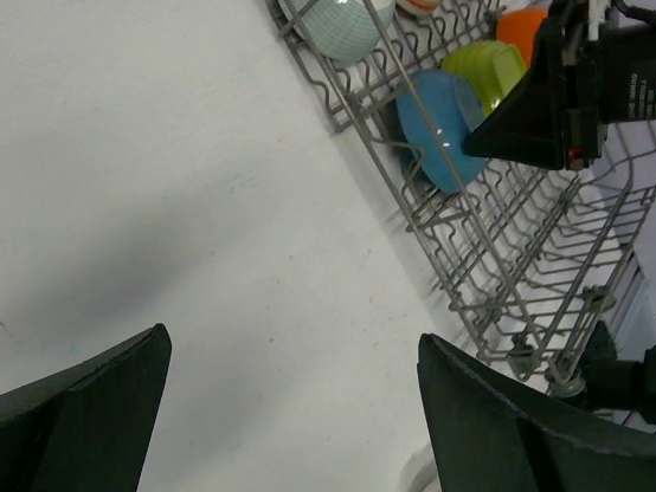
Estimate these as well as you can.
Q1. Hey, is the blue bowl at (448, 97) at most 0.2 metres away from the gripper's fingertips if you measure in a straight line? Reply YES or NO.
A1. NO

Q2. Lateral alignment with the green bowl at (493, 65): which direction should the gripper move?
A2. right

